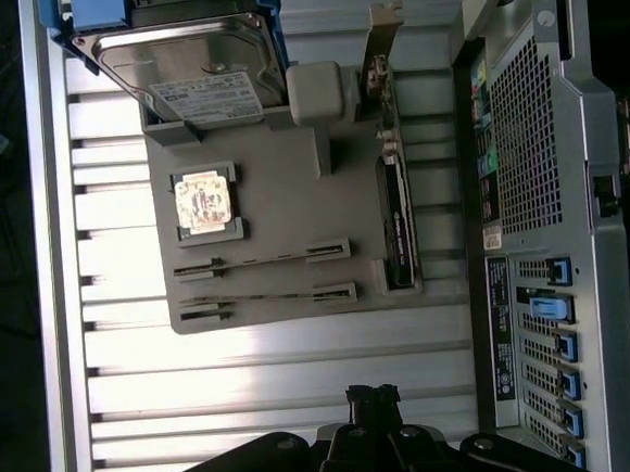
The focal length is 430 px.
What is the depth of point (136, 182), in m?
0.369
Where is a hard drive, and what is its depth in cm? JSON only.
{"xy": [209, 73], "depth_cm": 26.2}
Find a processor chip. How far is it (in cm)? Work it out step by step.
Pixel: (203, 201)
Endpoints: (198, 172), (208, 232)
Span in pixels = sqrt((208 - 198)^2 + (232 - 172)^2) = 61 px
True span ≈ 5.0 cm
Distance from the camera = focal length * true span / span in pixels = 430 * 5.0 / 61 = 35.2 cm
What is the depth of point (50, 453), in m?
0.367
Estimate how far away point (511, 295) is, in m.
0.350
